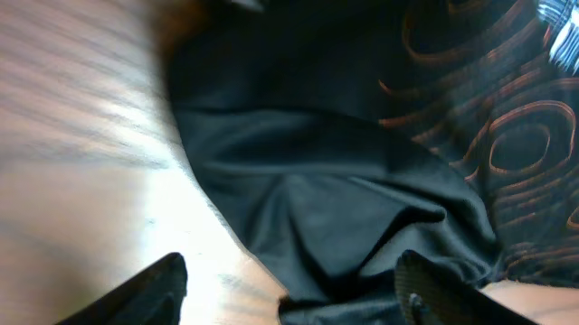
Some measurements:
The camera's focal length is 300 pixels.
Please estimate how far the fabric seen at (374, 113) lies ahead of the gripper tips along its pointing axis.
approximately 5.1 centimeters
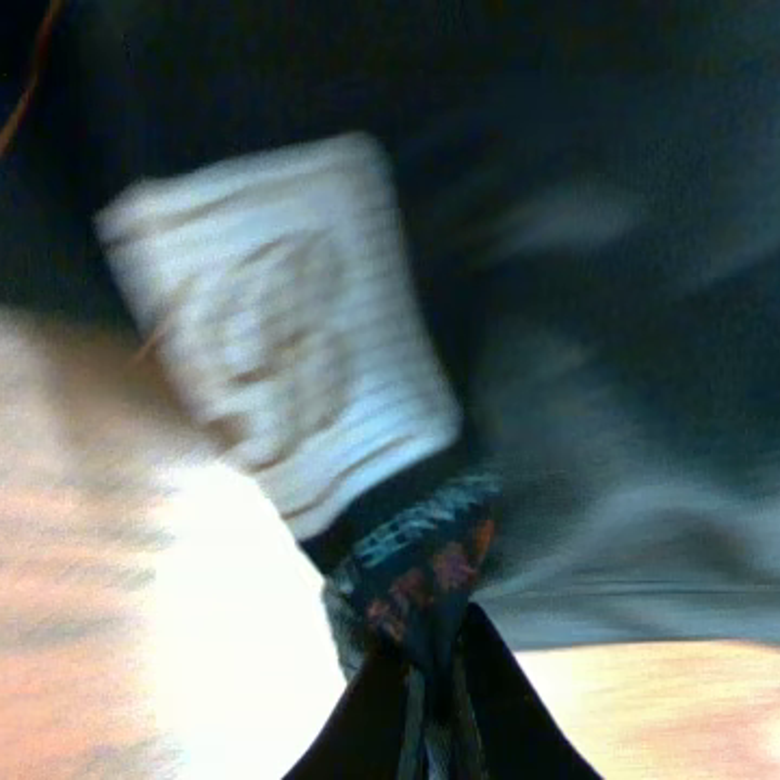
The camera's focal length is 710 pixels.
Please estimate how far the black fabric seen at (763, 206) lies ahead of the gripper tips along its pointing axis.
approximately 2.7 centimeters
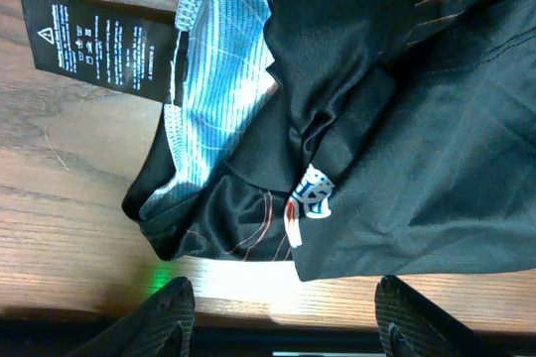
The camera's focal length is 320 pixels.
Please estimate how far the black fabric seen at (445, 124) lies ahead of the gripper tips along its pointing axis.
approximately 6.4 centimeters
